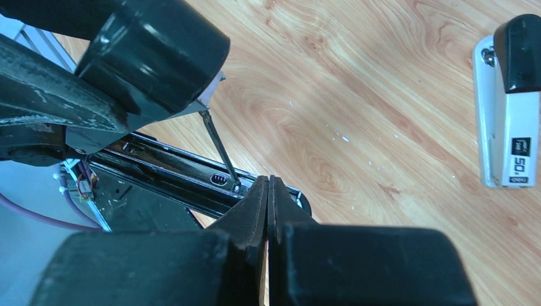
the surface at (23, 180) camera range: 489 mm
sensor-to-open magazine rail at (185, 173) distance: 158 mm
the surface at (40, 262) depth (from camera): 459 mm
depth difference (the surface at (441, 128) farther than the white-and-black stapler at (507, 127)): 54 mm
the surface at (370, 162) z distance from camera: 307 mm
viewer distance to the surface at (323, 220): 318 mm
